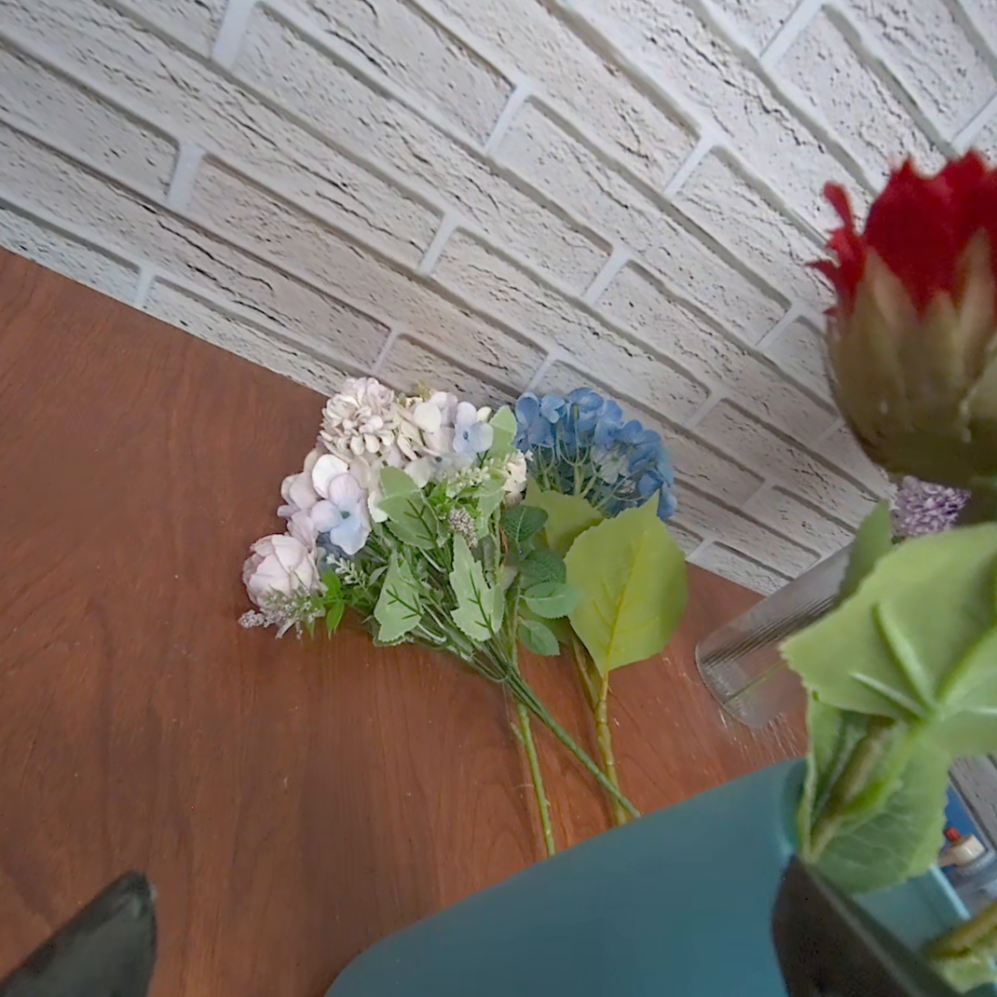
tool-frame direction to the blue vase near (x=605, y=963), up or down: down
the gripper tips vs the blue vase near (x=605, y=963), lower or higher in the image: higher
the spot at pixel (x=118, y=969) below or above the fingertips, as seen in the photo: below
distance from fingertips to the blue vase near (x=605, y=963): 73 millimeters
